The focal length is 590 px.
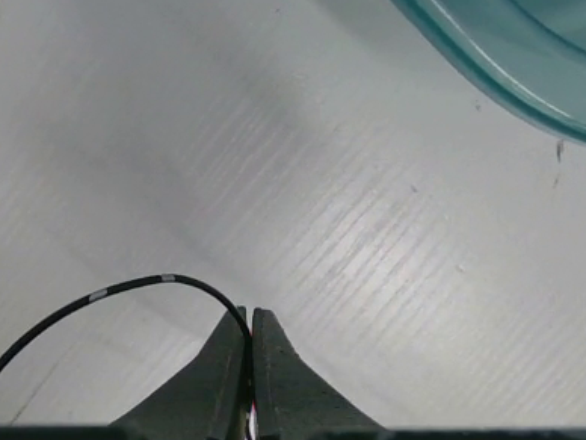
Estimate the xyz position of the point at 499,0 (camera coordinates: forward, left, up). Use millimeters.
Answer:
(120, -40, 43)

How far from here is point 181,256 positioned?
200 millimetres

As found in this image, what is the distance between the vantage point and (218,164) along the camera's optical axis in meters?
0.195

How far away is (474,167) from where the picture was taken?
206mm

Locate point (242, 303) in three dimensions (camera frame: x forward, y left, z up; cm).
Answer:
(20.6, 2.0, -3.0)

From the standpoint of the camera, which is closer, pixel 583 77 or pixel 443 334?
pixel 583 77

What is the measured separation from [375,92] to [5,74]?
0.119 meters

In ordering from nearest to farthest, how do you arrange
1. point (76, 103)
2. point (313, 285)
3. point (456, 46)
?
point (456, 46) → point (76, 103) → point (313, 285)

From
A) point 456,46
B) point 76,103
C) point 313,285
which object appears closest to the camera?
point 456,46

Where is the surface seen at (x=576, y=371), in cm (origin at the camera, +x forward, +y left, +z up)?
(22.7, -10.7, -5.8)

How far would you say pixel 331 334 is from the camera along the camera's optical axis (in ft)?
0.696

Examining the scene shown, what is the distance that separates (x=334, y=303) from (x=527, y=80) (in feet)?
0.361

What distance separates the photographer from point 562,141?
20.8 centimetres

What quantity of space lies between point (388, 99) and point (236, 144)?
5.2 cm

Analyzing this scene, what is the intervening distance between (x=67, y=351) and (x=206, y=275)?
0.057 m

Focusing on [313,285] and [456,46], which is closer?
[456,46]

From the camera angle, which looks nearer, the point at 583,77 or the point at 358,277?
the point at 583,77

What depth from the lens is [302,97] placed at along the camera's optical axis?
0.194 m

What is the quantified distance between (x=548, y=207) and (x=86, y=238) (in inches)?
6.35

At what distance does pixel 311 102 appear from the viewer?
0.640ft

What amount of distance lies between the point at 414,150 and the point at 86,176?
11.0cm

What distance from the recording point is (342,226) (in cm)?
20.4

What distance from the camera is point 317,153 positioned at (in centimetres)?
19.9
